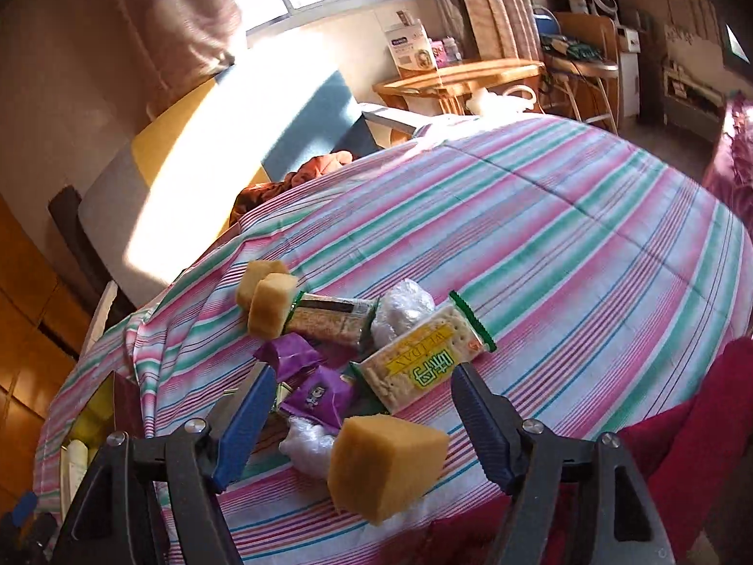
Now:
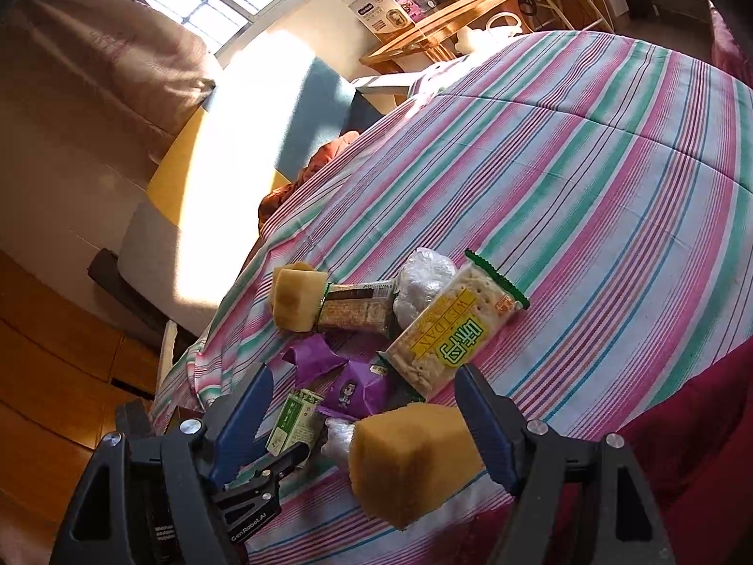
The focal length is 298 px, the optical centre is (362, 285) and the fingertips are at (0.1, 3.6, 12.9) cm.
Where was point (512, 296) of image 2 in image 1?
[482, 338]
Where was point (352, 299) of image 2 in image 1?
[328, 310]
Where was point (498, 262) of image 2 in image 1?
[473, 308]
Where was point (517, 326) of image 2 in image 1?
[481, 365]
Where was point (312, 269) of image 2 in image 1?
[288, 273]
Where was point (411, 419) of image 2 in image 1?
[398, 424]
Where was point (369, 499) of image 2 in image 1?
[344, 495]
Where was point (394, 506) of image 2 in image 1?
[373, 504]
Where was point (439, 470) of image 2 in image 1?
[414, 474]
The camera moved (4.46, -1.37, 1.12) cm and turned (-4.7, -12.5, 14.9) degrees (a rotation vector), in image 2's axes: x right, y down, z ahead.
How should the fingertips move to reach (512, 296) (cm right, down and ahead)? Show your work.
In image 1: (482, 338)
Lens distortion: small
Corrected for the turn = (482, 338) rotated by (4.7, 12.5, -14.9) degrees = (572, 273)
Shift in x = 572 - 512 = 60 px
Pixels from centre = 572 - 362 = 210 px
Depth = (focal length · move right - pixels from centre · move ahead) / shift = (298 · 4.46 - 210 · 1.12) / 60 = (1329.08 - 235.2) / 60 = 1093.88 / 60 = 18.2 cm
Right of the camera ≈ 10.0 cm
Down from the camera ≈ 0.7 cm
From the fingertips = (right, down, depth) - fingertips = (10.0, 0.7, 18.2) - (0.1, 3.6, 12.9) = (9.9, -2.9, 5.3) cm
Would closing now pinch that exact spot? no
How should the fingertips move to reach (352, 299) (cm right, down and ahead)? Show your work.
In image 1: (328, 310)
Lens distortion: small
Corrected for the turn = (328, 310) rotated by (4.7, 12.5, -14.9) degrees = (397, 285)
Shift in x = 397 - 352 = 45 px
Pixels from centre = 397 - 362 = 35 px
Depth = (focal length · move right - pixels from centre · move ahead) / shift = (298 · 4.46 - 35 · 1.12) / 45 = (1329.08 - 39.2) / 45 = 1289.88 / 45 = 28.7 cm
Right of the camera = (x - centre x) · depth / focal length = (352 - 362) · 28.7 / 298 = -1.0 cm
Down from the camera = (y - centre y) · depth / focal length = (299 - 285) · 28.7 / 298 = 1.3 cm
From the fingertips = (right, down, depth) - fingertips = (-1.0, 1.3, 28.7) - (0.1, 3.6, 12.9) = (-1.1, -2.3, 15.8) cm
Would closing now pinch that exact spot? no
